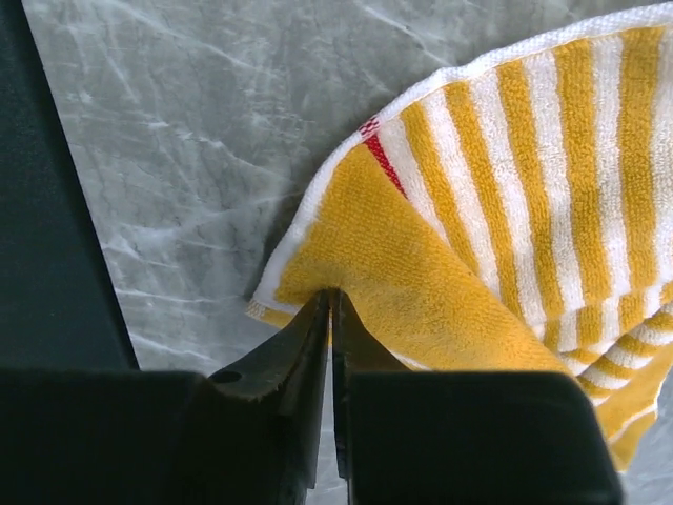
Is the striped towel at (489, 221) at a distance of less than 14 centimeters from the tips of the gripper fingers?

Yep

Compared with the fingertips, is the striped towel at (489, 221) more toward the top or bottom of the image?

Top

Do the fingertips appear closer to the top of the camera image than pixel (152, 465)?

Yep

